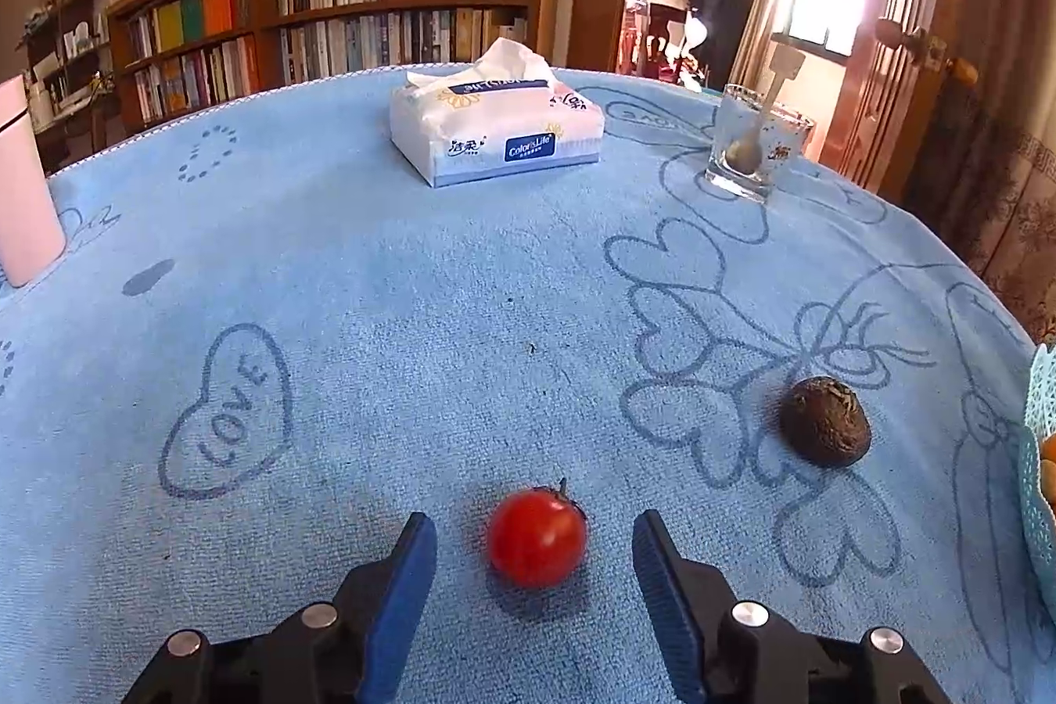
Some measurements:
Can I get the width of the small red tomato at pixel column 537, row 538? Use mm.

28 millimeters

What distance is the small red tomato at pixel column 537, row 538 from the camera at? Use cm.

11.9 centimeters

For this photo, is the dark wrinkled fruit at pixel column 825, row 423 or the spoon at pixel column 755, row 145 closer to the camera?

the dark wrinkled fruit

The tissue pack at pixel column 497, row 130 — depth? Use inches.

9.9 inches

